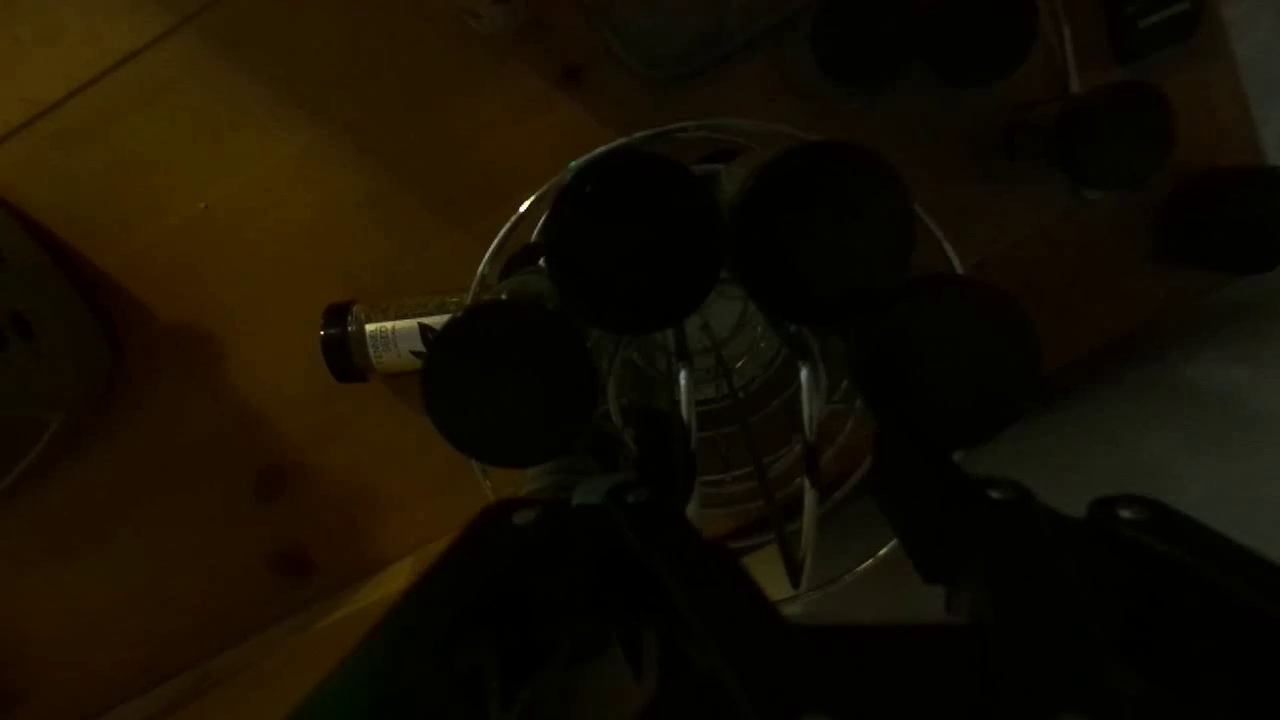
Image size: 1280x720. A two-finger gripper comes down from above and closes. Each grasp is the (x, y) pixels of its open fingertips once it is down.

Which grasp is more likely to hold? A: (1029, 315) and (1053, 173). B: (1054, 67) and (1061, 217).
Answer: B

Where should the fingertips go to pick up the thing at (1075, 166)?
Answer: [[1071, 213], [1089, 60]]

